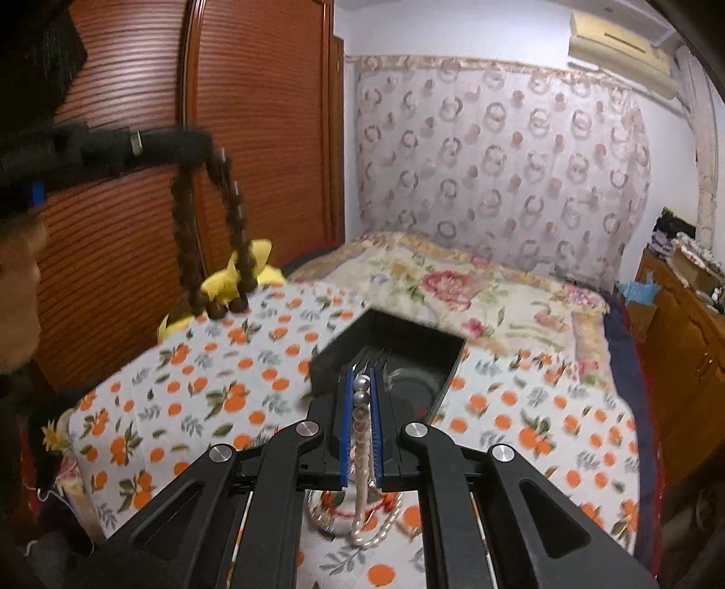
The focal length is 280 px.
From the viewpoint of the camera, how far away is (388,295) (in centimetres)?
103.9

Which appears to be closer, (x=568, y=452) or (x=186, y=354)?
(x=568, y=452)

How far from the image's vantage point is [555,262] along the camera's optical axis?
1670 millimetres

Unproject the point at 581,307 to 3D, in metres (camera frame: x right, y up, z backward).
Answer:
(0.974, -0.006, -0.954)

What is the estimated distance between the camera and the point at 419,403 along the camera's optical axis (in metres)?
0.29

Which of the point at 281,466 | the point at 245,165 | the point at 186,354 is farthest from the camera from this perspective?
the point at 245,165

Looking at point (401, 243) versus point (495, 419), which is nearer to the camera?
point (495, 419)

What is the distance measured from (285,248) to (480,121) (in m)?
1.60

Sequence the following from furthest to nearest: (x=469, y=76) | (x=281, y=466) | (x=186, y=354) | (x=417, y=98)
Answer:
(x=417, y=98) → (x=469, y=76) → (x=186, y=354) → (x=281, y=466)

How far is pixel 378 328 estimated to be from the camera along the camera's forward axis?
0.36 metres

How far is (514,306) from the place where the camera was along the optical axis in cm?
98.9

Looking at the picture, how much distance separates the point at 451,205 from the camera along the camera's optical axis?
1.92m

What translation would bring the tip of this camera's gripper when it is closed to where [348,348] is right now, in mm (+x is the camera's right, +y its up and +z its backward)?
(-16, -14, -200)

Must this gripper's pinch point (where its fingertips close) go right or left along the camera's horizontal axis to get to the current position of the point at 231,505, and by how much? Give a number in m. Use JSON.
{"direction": "left", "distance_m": 0.035}

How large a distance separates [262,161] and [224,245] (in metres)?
0.35

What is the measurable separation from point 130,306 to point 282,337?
0.65 metres

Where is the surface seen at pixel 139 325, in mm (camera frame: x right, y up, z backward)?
(-710, -63, -686)

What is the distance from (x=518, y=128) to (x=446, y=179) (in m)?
0.69

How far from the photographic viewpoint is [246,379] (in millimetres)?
320

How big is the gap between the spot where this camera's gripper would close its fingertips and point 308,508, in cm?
15.7

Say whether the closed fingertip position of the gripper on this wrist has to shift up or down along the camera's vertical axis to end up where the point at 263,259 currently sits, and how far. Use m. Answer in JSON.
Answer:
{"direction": "up", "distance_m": 0.159}

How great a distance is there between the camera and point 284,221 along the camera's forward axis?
1122mm

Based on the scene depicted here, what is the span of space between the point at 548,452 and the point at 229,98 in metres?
1.16

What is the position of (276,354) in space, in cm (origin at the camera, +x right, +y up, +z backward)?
(-11.5, -6.6, -36.2)

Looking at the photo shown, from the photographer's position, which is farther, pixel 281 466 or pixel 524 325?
pixel 524 325

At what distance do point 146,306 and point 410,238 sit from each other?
4.179 ft

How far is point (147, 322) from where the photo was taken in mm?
714
